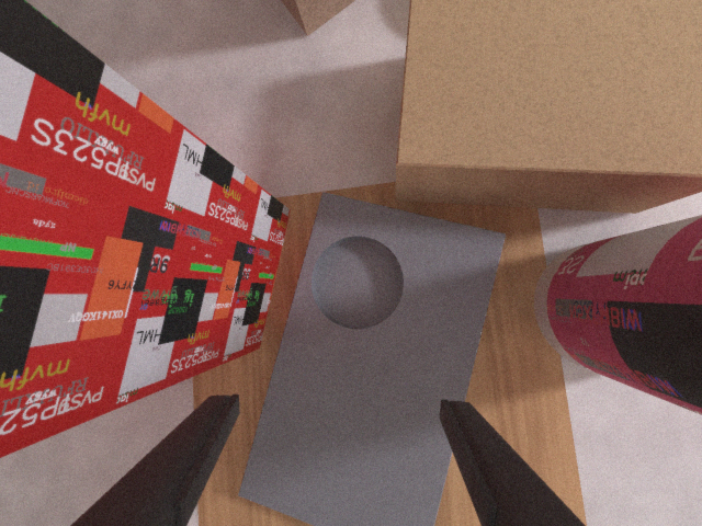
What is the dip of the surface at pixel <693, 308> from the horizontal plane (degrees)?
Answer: 90 deg
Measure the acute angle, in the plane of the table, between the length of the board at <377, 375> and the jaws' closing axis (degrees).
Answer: 77 deg
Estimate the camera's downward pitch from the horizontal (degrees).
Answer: 81 deg
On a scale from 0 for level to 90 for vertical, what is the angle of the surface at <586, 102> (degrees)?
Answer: 0 deg
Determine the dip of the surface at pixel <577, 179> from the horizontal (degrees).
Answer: 90 deg
